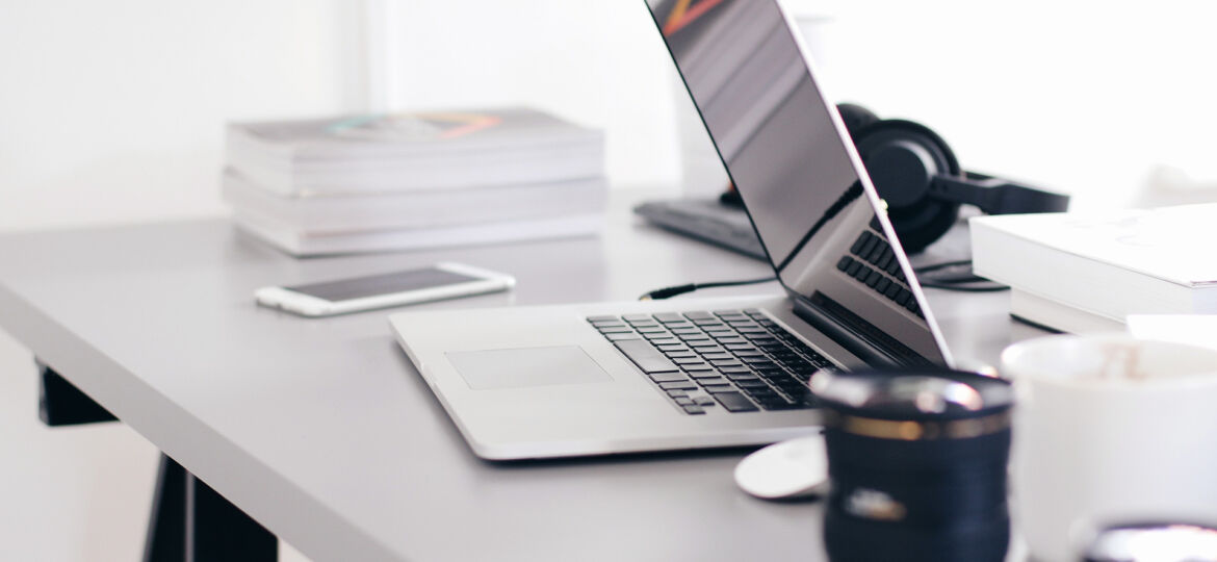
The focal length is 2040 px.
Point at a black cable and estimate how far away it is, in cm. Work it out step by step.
Position in the image: (918, 271)
Edges: (642, 296), (1003, 285)
Size in the image = √((1003 - 642)² + (296 - 285)²) = 361 px
Physical size ≈ 25.1 cm
Distance from the camera = focal length · physical size / size in the image = 2040 · 25.1 / 361 = 141.8 cm
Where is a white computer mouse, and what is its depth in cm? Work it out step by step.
Position in the image: (785, 469)
Edges: (735, 481), (828, 460)
Size in the image = √((828 - 735)² + (481 - 460)²) = 95 px
Physical size ≈ 4.6 cm
Distance from the camera = focal length · physical size / size in the image = 2040 · 4.6 / 95 = 98.8 cm
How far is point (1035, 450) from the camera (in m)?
0.888
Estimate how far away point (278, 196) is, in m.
1.601
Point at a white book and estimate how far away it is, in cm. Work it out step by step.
Position in the image: (416, 206)
Edges: (234, 206), (602, 202)
Size in the image = √((602 - 234)² + (206 - 202)²) = 368 px
Physical size ≈ 29.5 cm
Distance from the camera = focal length · physical size / size in the image = 2040 · 29.5 / 368 = 163.5 cm
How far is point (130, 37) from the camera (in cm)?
188.6
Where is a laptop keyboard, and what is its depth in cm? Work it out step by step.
Position in the image: (717, 358)
Edges: (588, 322), (831, 365)
Size in the image = √((831 - 588)² + (365 - 322)²) = 247 px
Physical size ≈ 14.2 cm
Distance from the camera = focal length · physical size / size in the image = 2040 · 14.2 / 247 = 117.3 cm
